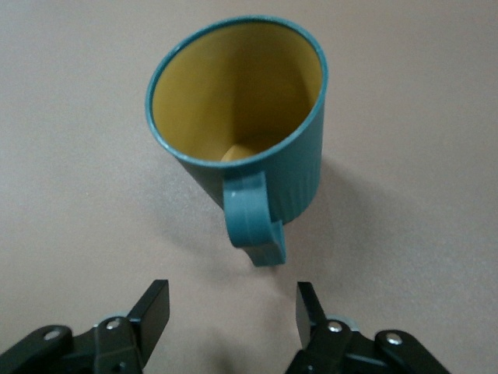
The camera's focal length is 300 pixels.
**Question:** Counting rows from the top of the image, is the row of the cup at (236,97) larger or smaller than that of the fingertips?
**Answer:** The row number is smaller for the cup at (236,97).

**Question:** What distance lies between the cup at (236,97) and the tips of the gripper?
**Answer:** That's about 12.2 cm.

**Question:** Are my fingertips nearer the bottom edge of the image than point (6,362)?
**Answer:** No.

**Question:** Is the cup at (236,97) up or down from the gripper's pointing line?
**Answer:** Go up.

